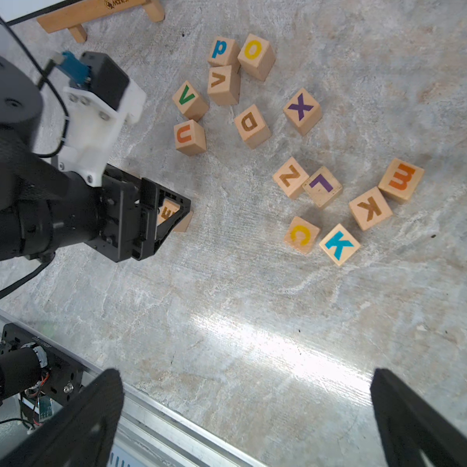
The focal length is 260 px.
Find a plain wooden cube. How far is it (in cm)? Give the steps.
Position in the image: (256, 57)
Edges: (241, 49), (272, 65)
Apparent span = sqrt((272 - 241)**2 + (65 - 49)**2) = 35 px
Real span ~ 4.0 cm
Depth = focal length * real span / apparent span = 260 * 4.0 / 35 = 29.7 cm
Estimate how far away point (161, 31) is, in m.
0.382
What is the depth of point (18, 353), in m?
0.416
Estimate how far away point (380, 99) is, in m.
0.280
